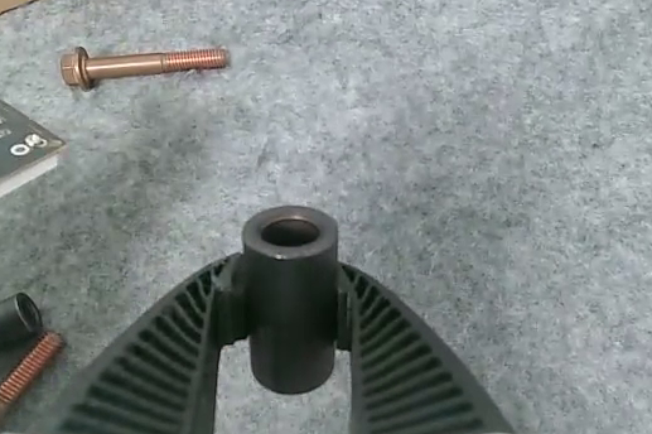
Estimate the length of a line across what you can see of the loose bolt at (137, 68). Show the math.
Physical size ≈ 7.2 cm
Endpoints: (61, 68), (220, 68)
Apparent size = 220 - 61 = 159 px
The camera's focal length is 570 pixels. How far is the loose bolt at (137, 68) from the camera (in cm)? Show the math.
Distance from the camera = focal length · physical size / apparent size = 570 · 7.2 / 159 = 25.8 cm
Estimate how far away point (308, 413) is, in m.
0.213
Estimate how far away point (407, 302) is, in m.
0.229
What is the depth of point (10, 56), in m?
0.287
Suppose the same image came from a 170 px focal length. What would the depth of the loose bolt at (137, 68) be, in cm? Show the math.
Distance from the camera = focal length · physical size / apparent size = 170 · 7.2 / 159 = 7.7 cm
